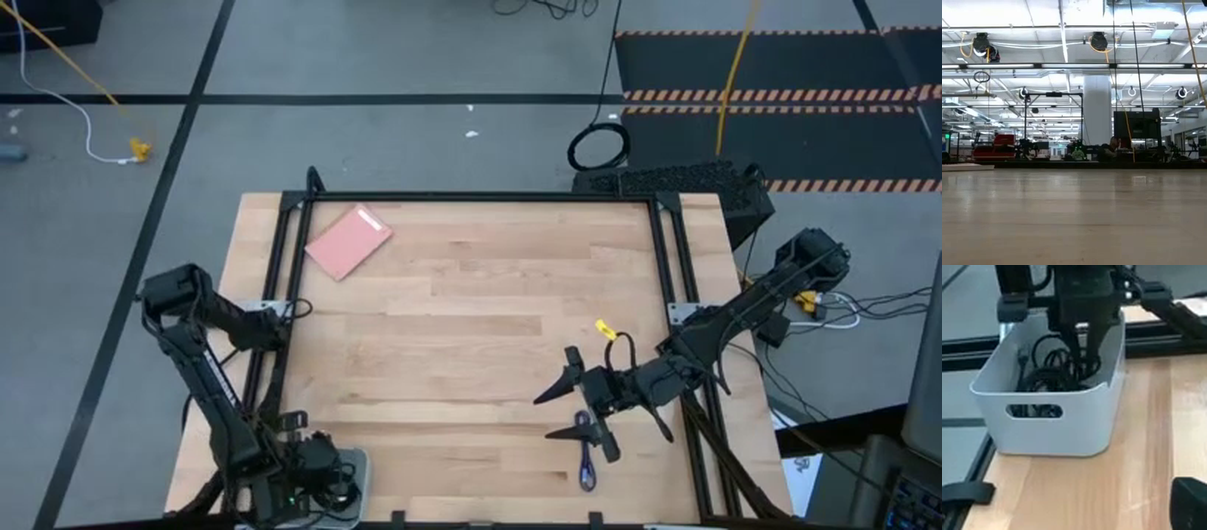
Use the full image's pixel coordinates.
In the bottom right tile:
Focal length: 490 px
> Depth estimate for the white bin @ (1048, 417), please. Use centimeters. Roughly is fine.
48 centimetres
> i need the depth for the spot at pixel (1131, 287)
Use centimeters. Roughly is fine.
53 centimetres
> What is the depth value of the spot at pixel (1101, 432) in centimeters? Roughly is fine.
49 centimetres
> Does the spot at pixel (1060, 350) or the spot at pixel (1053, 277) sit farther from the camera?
the spot at pixel (1060, 350)
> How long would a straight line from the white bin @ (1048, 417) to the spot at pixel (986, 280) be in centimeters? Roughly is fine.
333 centimetres
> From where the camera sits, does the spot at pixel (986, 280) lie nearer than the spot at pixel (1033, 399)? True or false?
false
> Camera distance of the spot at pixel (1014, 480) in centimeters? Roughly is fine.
48 centimetres
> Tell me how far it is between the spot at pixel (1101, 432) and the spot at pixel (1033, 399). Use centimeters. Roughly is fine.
8 centimetres
